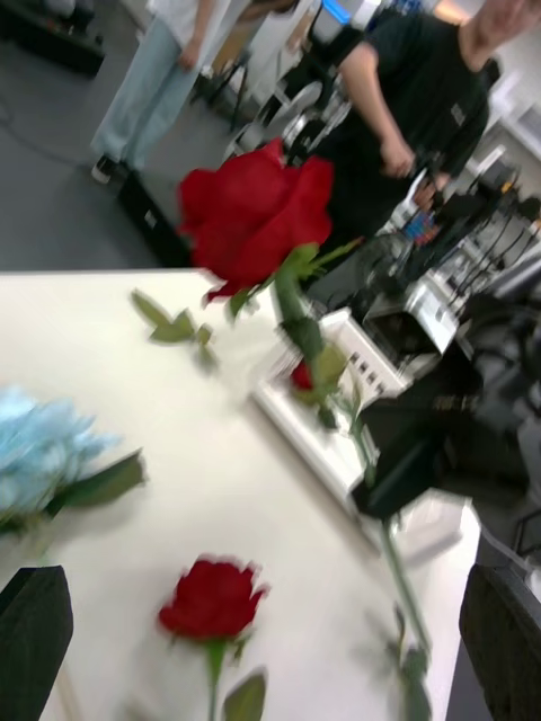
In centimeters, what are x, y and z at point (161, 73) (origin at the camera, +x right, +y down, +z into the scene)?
(-49.1, -132.8, 202.1)

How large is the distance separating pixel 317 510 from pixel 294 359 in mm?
246

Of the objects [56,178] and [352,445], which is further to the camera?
[56,178]

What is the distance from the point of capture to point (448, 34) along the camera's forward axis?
124.3 cm

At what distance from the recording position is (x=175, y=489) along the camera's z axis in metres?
0.482

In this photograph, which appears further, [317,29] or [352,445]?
[317,29]

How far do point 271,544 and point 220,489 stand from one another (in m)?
0.088

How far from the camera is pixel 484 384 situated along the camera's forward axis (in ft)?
0.866

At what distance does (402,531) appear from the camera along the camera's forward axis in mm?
691

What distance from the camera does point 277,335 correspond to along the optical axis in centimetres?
86.8

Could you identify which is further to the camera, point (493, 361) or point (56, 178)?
point (56, 178)

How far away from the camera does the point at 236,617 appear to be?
1.197 feet

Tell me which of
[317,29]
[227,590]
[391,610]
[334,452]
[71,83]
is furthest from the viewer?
[71,83]

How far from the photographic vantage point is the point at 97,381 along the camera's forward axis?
0.509 metres

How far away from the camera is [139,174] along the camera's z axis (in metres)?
2.279

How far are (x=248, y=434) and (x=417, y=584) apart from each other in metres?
0.342

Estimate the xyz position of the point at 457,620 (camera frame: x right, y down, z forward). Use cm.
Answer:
(28.7, 39.5, 66.4)

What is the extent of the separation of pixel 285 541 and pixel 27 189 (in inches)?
78.60

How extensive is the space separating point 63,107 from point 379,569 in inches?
119.41

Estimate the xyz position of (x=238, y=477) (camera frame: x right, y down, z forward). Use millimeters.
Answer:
(-37, 147, 557)

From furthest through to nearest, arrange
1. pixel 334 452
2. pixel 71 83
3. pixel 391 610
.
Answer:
pixel 71 83 → pixel 334 452 → pixel 391 610

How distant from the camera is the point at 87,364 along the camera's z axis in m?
0.514

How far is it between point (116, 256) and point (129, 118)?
75.3cm
